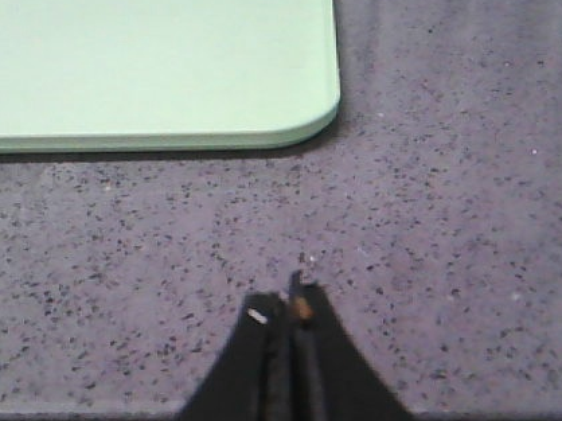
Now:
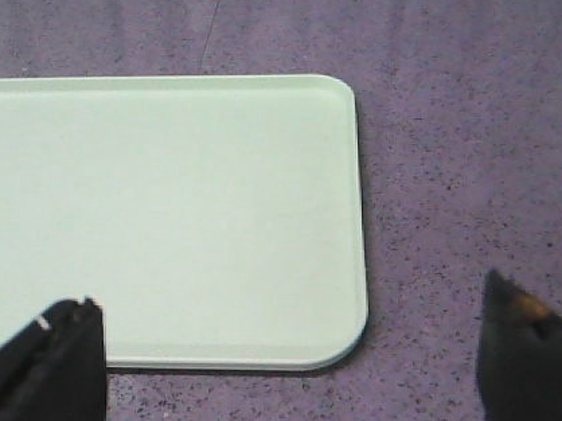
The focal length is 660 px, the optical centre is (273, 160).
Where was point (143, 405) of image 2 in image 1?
[82, 183]
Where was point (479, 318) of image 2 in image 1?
[465, 112]
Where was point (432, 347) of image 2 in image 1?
[412, 133]
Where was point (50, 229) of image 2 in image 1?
out of view
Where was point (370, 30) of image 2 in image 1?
out of view
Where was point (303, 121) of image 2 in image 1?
out of view
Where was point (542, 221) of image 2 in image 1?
[531, 47]
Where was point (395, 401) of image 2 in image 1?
[371, 171]
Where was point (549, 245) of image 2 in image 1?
[539, 63]
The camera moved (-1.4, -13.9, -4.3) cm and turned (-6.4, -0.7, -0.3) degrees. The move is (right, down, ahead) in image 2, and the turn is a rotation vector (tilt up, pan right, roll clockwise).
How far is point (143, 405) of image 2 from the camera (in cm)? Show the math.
Same point in image 1: (82, 183)
Lens distortion: small
Corrected for the turn = (82, 183) rotated by (6.4, 0.7, 0.3) degrees = (90, 108)
Shift in y = 108 - 405 = -297 px
Pixels from centre = 108 - 160 = -52 px
Depth = (focal length * move down - pixels from centre * move ahead) / shift = (660 * (-13.9) - (-52) * (-4.3)) / (-297) = (-9174 - 223.6) / (-297) = -9397.6 / (-297) = 31.6 cm
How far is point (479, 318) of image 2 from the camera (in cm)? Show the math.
Same point in image 1: (465, 112)
Lens distortion: small
Corrected for the turn = (465, 112) rotated by (6.4, 0.7, 0.3) degrees = (477, 38)
Shift in y = 38 - 318 = -280 px
Pixels from centre = 38 - 160 = -122 px
Depth = (focal length * move down - pixels from centre * move ahead) / shift = (660 * (-13.9) - (-122) * (-4.3)) / (-280) = (-9174 - 524.6) / (-280) = -9698.6 / (-280) = 34.6 cm
